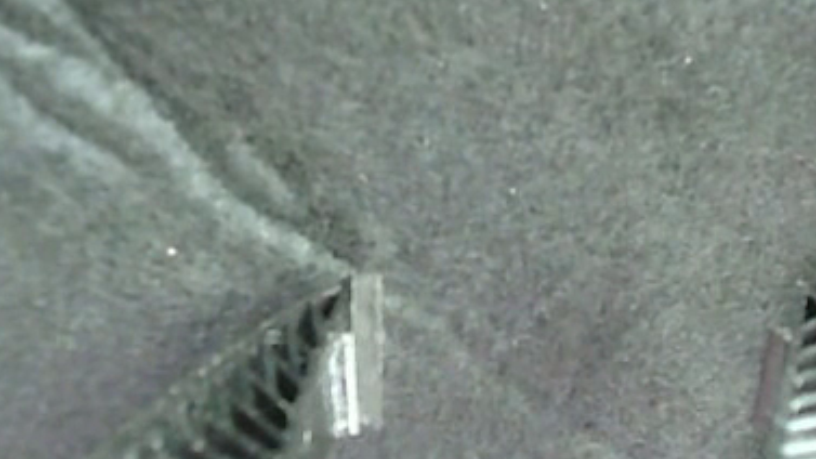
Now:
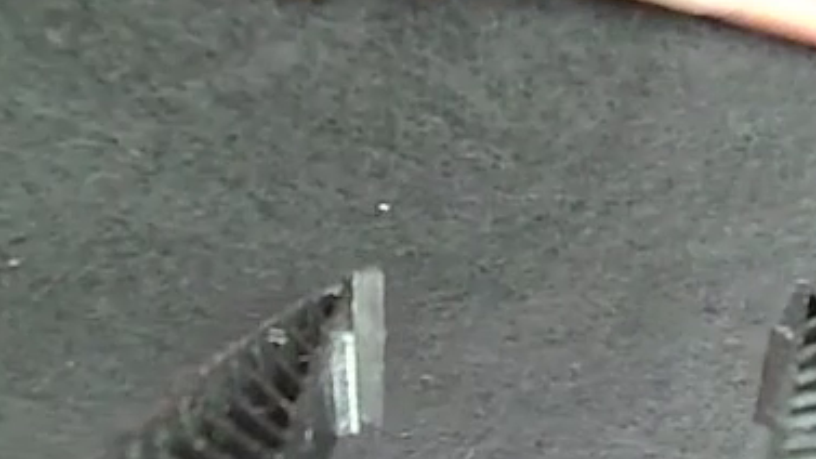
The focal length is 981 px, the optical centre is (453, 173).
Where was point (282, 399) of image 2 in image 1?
on the gripper
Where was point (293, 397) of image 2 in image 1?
on the gripper
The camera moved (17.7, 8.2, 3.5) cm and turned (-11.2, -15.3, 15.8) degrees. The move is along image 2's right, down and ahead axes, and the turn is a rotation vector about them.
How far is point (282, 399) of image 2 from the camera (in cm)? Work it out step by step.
Same point in image 1: it moves with the camera, so can't triangulate
Depth by eye ≈ 10.7 cm
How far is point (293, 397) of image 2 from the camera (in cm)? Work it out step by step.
Same point in image 1: it moves with the camera, so can't triangulate
Depth by eye ≈ 10.8 cm
